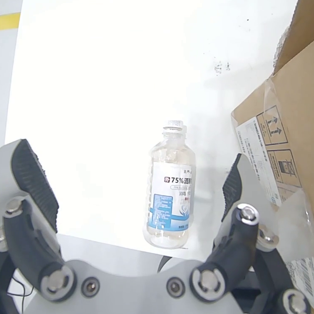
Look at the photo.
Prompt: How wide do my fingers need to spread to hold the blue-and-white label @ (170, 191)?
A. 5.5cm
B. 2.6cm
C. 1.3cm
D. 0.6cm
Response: A

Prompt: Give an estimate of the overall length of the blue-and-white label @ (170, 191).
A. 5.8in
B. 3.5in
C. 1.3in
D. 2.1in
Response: B

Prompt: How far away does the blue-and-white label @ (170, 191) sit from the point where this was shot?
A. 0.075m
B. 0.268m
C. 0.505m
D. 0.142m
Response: B

